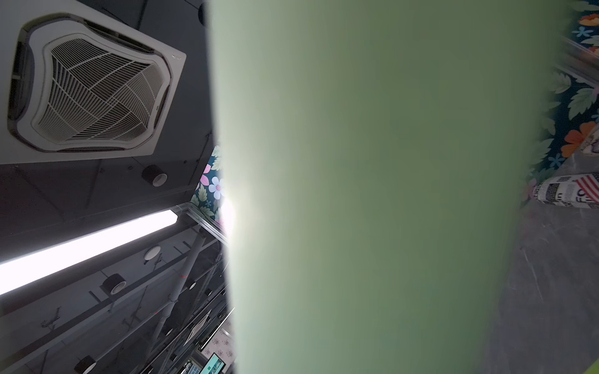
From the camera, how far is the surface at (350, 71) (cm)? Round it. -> The surface at (350, 71) sits 5 cm from the camera.
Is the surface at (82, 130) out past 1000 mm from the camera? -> Yes
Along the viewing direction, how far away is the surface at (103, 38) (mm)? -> In this image, the depth of the surface at (103, 38) is roughly 1299 mm.
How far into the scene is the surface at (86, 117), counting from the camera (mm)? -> The surface at (86, 117) is at a depth of 1464 mm.
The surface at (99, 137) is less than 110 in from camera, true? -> Yes
